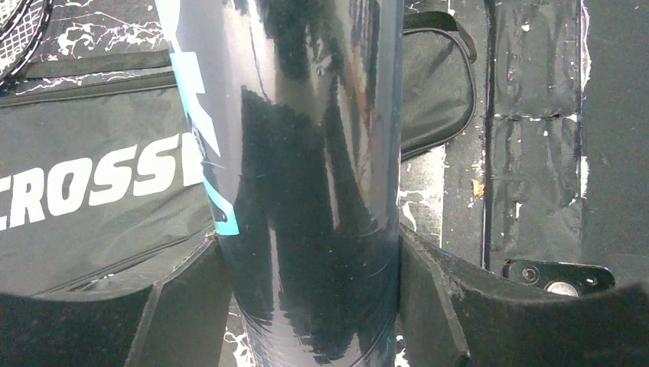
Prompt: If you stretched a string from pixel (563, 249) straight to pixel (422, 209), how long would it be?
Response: 10.5 cm.

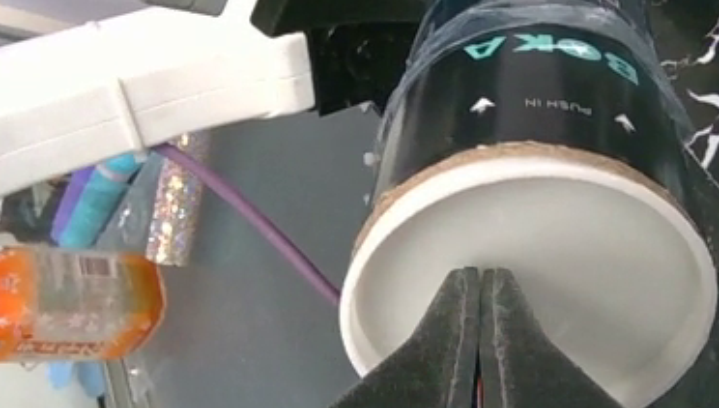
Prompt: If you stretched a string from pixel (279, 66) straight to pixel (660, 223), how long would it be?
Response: 29.8 cm.

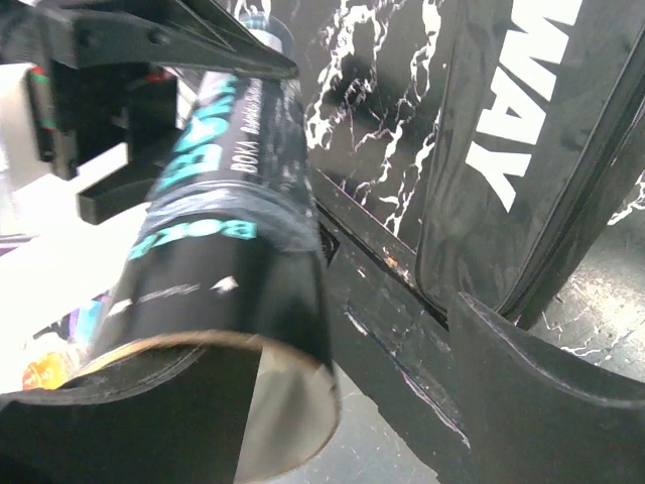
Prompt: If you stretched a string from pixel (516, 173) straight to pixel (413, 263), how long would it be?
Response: 12.4 cm.

